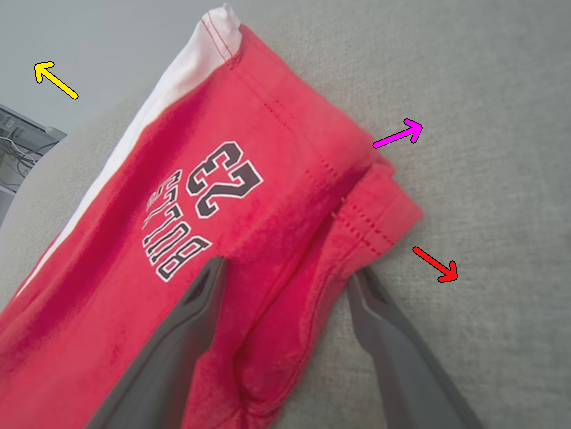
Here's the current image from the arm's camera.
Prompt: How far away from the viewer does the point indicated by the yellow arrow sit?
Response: ~24.9 inches

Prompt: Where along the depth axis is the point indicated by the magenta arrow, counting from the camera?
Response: ~5.0 inches

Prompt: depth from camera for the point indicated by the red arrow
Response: ~3.9 inches

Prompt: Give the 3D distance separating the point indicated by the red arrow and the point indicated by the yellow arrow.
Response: ~35.0 inches

